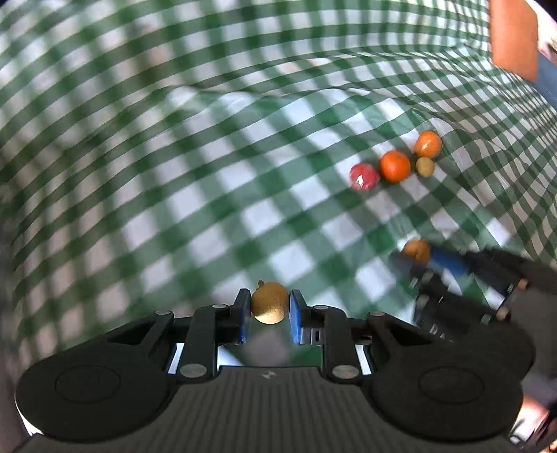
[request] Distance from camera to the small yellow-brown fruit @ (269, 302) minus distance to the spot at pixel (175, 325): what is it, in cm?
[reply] My estimate is 4.3 cm.
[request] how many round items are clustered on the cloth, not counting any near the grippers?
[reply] There are four.
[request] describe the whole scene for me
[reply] A black gripper is holding a small brownish round item over a checkered cloth. A few small round fruit-like items sit on the cloth towards the upper right. Another black gripper reaches in from the right, blurred, with a small item at its tip.
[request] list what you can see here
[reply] A checkered cloth, small round fruit-like items, and two black grippers.
